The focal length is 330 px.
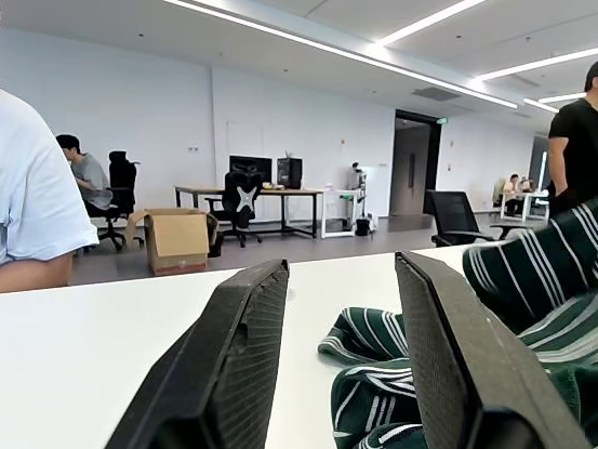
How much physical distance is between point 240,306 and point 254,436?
0.092 feet

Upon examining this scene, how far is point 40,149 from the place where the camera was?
0.729 m

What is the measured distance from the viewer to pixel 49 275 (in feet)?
2.401

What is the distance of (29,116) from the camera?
742 mm

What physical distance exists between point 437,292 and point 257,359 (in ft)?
0.136

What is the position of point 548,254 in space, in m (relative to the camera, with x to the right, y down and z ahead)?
(0.135, 0.016, 0.167)

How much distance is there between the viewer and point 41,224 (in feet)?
2.372

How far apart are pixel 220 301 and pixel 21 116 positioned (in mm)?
879

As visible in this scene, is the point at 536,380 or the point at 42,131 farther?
the point at 42,131

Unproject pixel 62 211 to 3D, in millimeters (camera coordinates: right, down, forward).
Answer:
(-503, -25, 744)

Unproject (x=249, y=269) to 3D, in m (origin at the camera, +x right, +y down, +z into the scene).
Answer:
(-0.013, 0.012, 0.088)

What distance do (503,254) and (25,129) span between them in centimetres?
87.9

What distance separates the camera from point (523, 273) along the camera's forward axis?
172 mm

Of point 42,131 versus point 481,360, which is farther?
point 42,131

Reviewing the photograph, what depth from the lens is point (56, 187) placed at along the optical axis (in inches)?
29.22

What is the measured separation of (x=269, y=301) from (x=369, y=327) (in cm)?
25.8

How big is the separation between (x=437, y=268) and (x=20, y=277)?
86.4 centimetres

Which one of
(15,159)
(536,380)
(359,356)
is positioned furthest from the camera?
(15,159)

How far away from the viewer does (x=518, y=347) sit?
5.4cm

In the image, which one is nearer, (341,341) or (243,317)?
(243,317)

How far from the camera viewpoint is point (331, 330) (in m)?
0.347

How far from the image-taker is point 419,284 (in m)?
0.074

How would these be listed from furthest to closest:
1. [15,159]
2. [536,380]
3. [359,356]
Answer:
[15,159] → [359,356] → [536,380]
